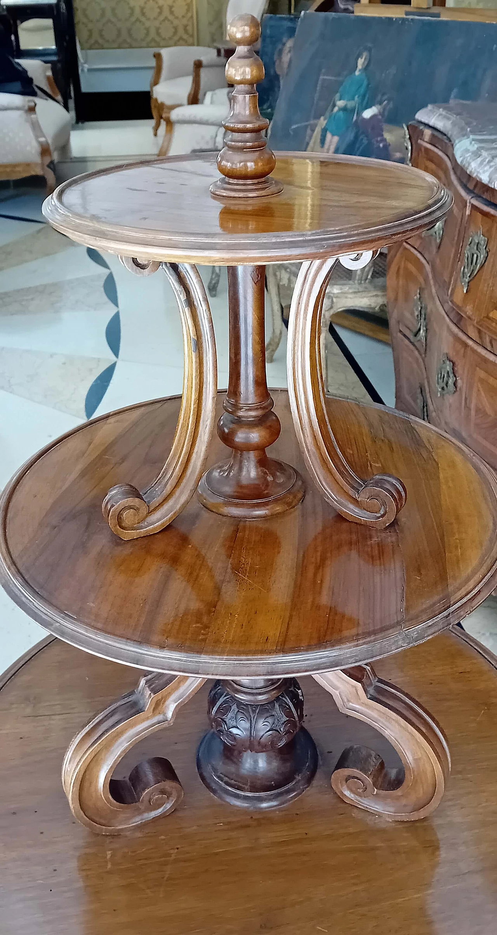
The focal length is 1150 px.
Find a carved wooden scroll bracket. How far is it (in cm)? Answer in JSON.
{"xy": [192, 414], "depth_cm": 137.3}
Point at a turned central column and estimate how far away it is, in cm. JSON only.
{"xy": [247, 328], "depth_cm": 137.6}
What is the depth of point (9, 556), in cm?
132.6
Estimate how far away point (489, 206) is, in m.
1.753
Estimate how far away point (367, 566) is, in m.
1.308
